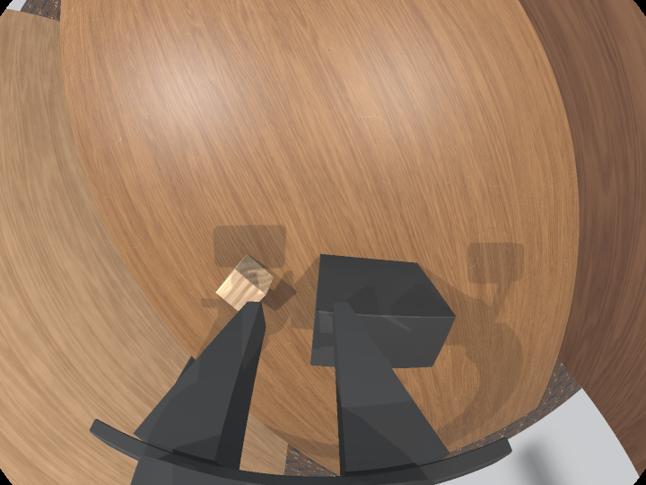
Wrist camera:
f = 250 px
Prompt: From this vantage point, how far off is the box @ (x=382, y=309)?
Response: 16.2 centimeters

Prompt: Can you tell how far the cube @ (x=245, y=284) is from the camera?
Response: 21.7 centimeters

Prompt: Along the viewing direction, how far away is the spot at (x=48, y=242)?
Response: 25.7 centimeters

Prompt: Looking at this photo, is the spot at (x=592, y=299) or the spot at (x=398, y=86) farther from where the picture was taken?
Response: the spot at (x=592, y=299)

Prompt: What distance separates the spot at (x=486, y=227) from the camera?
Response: 23.1 centimeters

